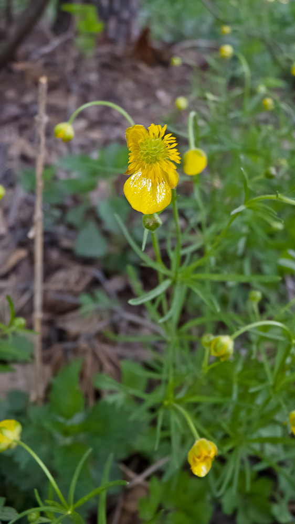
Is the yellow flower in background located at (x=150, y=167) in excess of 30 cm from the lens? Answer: No
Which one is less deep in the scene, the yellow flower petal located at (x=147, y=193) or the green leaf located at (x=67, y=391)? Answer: It looks like the yellow flower petal is nearer.
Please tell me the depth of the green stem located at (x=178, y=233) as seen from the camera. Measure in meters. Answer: The green stem located at (x=178, y=233) sits about 0.141 m away.
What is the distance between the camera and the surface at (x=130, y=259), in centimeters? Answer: Estimated at 24.6 cm.
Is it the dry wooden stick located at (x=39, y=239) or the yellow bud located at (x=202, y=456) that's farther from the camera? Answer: The dry wooden stick is the farther one.
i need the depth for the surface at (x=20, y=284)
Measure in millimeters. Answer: The camera is 234 mm from the surface at (x=20, y=284).
